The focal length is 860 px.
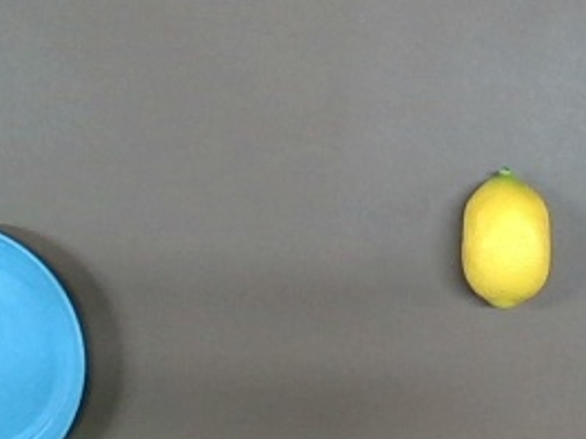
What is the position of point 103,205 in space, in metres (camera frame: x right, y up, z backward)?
(-0.134, 0.010, -0.656)

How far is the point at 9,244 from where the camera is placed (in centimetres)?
64.5

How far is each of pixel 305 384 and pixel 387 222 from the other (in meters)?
0.13

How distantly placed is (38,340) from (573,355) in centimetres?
38.6

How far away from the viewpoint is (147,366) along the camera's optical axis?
0.66 meters

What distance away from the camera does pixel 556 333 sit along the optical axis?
0.59 meters

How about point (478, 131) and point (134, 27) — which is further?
point (134, 27)

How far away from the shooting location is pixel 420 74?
604 mm

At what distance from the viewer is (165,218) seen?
64.7 cm

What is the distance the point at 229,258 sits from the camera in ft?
2.10

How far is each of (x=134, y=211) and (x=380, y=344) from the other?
0.664 feet

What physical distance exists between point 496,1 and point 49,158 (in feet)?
1.11

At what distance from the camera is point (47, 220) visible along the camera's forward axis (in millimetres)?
665

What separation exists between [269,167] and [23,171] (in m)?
0.18

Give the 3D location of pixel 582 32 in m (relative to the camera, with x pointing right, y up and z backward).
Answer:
(0.202, 0.132, -0.579)

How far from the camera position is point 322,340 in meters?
0.63

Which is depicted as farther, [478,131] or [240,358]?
[240,358]

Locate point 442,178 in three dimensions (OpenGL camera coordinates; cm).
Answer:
(10.7, 2.9, -60.5)

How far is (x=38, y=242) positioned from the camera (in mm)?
667

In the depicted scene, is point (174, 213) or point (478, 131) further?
point (174, 213)

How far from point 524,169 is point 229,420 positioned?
283 mm
